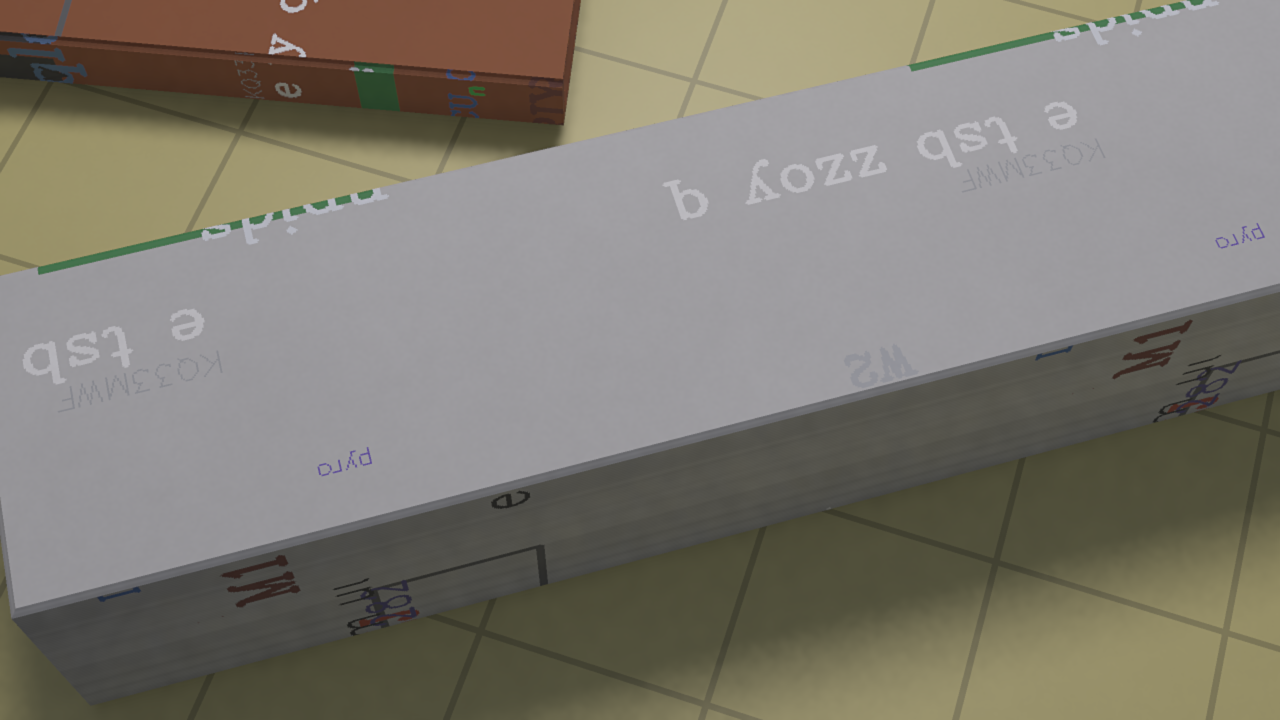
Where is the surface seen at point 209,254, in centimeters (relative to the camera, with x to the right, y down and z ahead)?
(-5.5, -1.4, 23.2)

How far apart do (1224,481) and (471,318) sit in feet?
0.367

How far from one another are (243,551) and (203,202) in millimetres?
83

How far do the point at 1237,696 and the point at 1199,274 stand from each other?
0.193 ft

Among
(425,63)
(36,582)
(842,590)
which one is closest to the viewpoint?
(36,582)

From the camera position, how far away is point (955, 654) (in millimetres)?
247

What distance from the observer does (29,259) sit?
274 mm

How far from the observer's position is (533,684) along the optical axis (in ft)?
0.802

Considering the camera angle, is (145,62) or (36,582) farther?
(145,62)

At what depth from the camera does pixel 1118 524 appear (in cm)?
25.6

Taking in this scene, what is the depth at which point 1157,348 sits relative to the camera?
0.237 meters

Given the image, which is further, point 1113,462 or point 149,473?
point 1113,462

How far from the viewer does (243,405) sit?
0.728 ft

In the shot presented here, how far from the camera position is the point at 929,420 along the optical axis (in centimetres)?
23.7

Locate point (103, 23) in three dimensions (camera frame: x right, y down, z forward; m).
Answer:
(-0.083, -0.052, 0.279)

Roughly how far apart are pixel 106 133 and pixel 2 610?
79mm

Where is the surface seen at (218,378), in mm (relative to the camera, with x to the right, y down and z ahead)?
(-52, 2, 224)

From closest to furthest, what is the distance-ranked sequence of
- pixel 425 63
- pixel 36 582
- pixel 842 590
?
pixel 36 582 → pixel 842 590 → pixel 425 63

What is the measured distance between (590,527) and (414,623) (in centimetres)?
3.1

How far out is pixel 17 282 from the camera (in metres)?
0.230

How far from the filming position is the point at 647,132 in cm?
24.1

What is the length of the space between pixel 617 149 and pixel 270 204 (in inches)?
2.62
